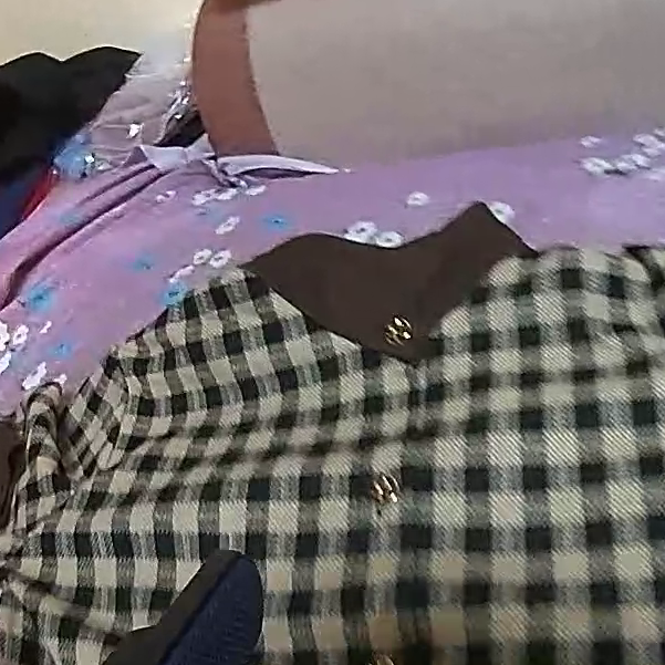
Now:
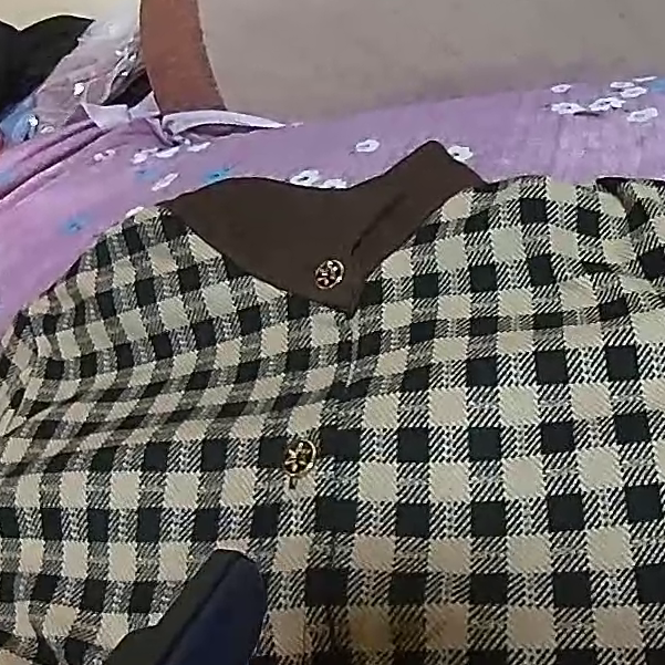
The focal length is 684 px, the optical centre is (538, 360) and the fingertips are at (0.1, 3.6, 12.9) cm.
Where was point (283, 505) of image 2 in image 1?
[373, 529]
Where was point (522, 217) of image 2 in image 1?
[561, 284]
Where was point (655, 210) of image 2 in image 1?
out of view
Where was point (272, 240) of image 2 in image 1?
[345, 299]
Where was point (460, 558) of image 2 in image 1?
[517, 570]
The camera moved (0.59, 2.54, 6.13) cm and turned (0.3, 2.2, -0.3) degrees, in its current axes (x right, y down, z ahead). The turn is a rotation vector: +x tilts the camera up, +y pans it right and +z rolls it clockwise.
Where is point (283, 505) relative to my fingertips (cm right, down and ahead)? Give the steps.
Same point in image 1: (373, 529)
Lens distortion: too large to triangulate
Depth by eye ≈ 23.0 cm
Right of the camera ≈ -9.2 cm
Down from the camera ≈ 5.2 cm
From the fingertips = (right, down, depth) − fingertips = (-9.2, 5.2, 23.0) − (0.1, 3.6, 12.9) = (-9.3, 1.6, 10.1) cm
Between the fingers? no
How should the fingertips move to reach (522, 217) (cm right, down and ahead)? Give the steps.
Same point in image 1: (561, 284)
Lens distortion: small
With the camera's turn undone = (561, 284) rotated by (-0.3, -2.2, 0.3) degrees = (535, 288)
Disparity in y = 288 − 217 = 71 px
Pixels from centre = 288 − 360 = -72 px
Depth = (focal length × move down − pixels from centre × move ahead) ÷ disparity = (684 × 2.54 − (-72) × 6.13) ÷ 71 = (1737.36 − (-441.36)) ÷ 71 = 2178.72 ÷ 71 = 30.7 cm
Right of the camera = (x − centre x) × depth ÷ focal length = (522 − 538) × 30.7 ÷ 684 = -0.7 cm
Down from the camera = (y − centre y) × depth ÷ focal length = (217 − 360) × 30.7 ÷ 684 = -6.4 cm
From the fingertips = (right, down, depth) − fingertips = (-0.7, -6.4, 30.7) − (0.1, 3.6, 12.9) = (-0.8, -10.0, 17.8) cm
Between the fingers? no
